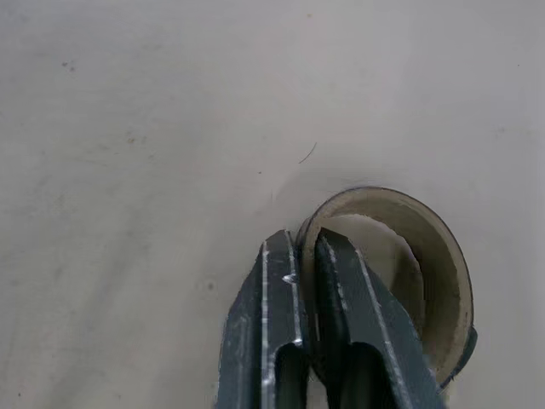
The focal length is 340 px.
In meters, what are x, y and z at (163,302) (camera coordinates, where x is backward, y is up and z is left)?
(-0.093, -0.027, 0.029)

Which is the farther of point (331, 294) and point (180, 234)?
point (180, 234)

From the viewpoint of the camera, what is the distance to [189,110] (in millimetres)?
112

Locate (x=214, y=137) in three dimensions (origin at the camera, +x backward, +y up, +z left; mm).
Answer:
(-111, 22, 18)

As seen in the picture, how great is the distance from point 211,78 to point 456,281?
9.9 centimetres

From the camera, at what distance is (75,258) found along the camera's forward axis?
93mm

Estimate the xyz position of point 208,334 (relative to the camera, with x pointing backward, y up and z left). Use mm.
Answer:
(-93, -36, 17)

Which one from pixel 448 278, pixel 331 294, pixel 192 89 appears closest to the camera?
pixel 331 294

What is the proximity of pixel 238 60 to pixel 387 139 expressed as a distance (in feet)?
0.20

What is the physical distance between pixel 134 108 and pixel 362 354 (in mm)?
98

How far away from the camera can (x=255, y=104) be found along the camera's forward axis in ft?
0.38

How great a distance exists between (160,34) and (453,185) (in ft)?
0.39

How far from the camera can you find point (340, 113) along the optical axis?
0.396 feet

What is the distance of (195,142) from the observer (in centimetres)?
10.9

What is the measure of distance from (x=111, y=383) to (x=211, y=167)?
6.6 cm

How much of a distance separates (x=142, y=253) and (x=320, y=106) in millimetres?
77

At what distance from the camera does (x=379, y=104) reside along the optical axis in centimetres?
12.4

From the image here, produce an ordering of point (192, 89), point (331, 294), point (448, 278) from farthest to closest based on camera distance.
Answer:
point (192, 89)
point (448, 278)
point (331, 294)

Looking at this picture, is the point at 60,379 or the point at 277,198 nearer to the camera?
the point at 60,379

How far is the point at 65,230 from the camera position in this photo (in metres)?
0.10

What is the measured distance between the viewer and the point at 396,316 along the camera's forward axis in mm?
66

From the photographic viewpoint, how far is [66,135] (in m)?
0.10
